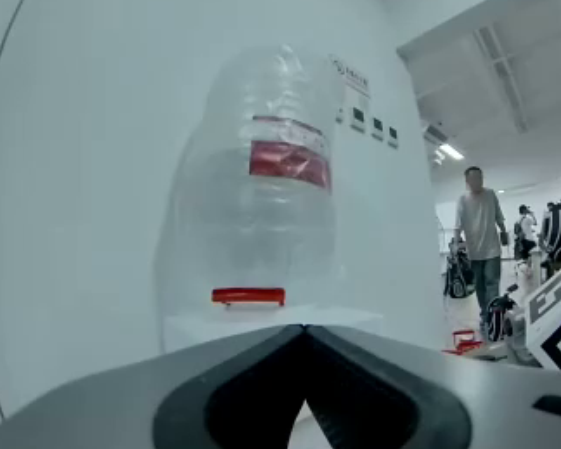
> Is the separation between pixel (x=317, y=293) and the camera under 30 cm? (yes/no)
No
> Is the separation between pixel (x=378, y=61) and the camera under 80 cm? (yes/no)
No
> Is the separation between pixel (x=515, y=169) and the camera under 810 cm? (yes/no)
Yes
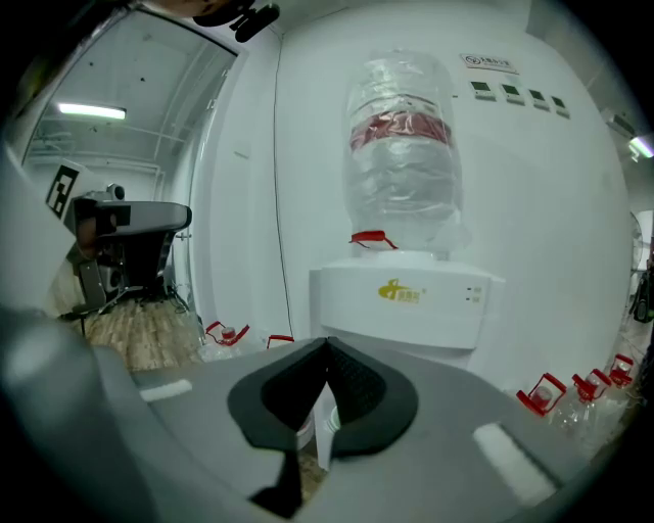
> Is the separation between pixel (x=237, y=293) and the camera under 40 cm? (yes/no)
No
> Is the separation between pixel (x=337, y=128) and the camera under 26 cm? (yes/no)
No
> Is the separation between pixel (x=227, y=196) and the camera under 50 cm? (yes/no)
No
